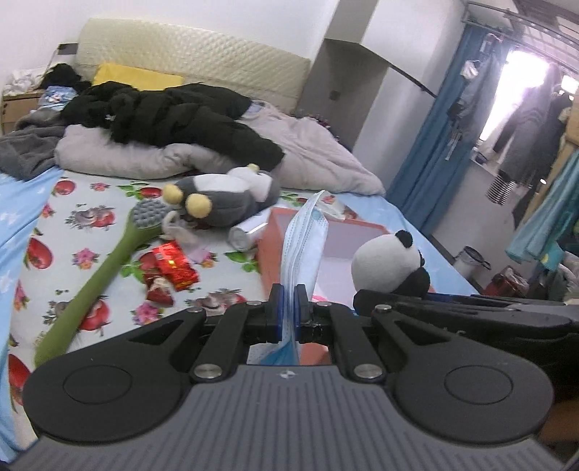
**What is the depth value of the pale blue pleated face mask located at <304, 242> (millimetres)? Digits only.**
188

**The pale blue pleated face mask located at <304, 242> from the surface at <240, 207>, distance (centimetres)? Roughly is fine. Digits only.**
43

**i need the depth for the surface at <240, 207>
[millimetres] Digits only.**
601

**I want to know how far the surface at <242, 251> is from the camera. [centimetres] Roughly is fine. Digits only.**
60

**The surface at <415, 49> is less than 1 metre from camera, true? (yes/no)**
No

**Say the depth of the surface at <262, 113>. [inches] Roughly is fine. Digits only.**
50

